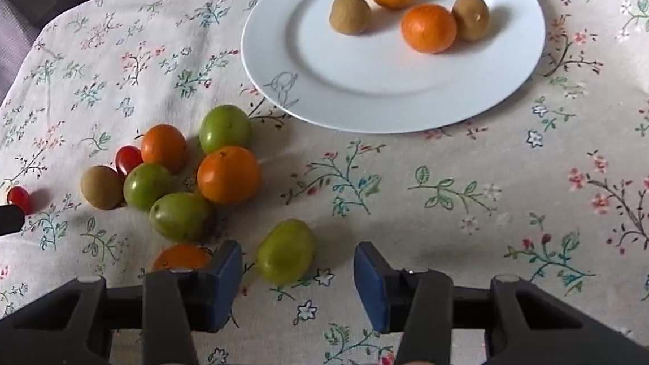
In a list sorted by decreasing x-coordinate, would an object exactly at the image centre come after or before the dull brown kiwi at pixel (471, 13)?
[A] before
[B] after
[B] after
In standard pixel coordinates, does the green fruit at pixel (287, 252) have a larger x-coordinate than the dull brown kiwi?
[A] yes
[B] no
[B] no
